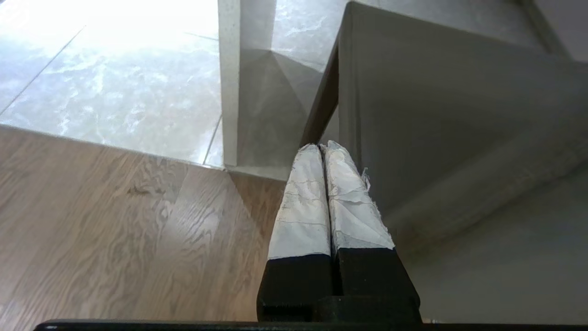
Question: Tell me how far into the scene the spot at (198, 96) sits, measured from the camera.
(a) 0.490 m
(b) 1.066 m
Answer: (b)

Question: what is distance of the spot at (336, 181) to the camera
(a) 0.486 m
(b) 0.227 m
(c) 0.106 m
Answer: (c)

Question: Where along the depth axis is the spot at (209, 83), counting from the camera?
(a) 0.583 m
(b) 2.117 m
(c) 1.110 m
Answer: (c)

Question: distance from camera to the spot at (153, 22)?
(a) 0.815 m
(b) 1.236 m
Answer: (b)

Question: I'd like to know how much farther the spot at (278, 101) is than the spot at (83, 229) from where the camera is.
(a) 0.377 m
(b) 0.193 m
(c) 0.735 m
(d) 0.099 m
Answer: (a)

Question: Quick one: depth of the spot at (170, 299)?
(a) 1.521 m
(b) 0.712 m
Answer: (b)

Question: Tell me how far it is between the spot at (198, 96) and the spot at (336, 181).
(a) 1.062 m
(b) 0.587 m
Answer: (a)

